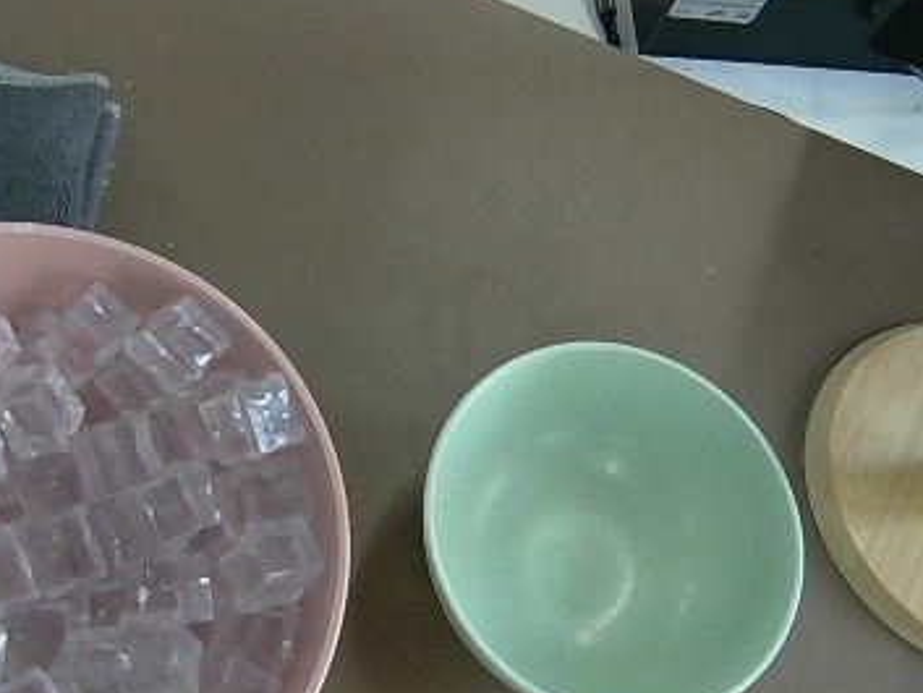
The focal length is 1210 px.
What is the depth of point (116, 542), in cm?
38.1
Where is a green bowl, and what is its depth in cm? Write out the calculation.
Location: (610, 513)
Edge pixels: (424, 534), (801, 534)
Apparent span = 801 - 424 = 377 px
Real span: about 13.3 cm
Distance from the camera = focal length * real span / apparent span = 1210 * 13.3 / 377 = 42.7 cm
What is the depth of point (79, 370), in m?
0.387
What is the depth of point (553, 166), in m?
0.531
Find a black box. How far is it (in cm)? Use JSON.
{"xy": [704, 3], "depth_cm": 65.8}
